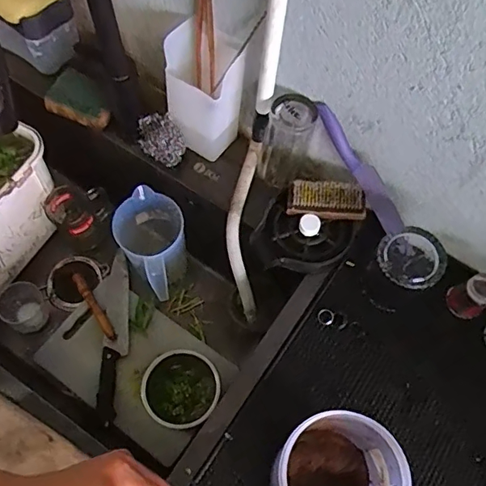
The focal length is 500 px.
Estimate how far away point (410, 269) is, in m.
0.605
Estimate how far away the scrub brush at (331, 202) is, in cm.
68.5
